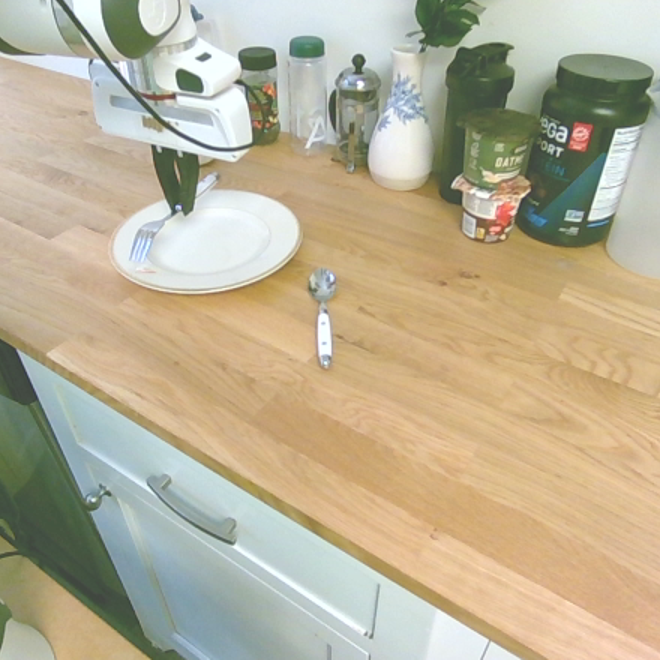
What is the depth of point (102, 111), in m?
0.702
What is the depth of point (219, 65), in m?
0.623
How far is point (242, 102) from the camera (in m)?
0.650
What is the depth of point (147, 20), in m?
0.517
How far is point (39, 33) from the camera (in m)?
0.517
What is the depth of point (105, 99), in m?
0.690
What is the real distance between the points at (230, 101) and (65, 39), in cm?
17.2
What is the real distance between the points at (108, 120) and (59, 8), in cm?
21.8
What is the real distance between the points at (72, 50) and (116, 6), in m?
0.069
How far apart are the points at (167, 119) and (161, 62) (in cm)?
7.7
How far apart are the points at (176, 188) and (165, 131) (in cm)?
8.4
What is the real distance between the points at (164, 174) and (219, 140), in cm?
11.4
